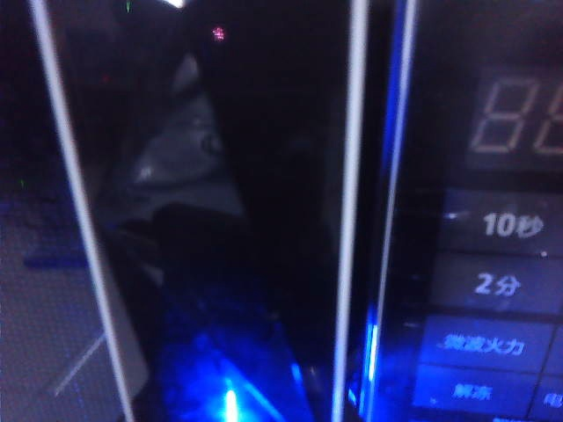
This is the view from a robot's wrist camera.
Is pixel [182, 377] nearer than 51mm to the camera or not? no
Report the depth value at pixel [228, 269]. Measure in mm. ~62mm
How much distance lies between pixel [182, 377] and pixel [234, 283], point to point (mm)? ~24mm
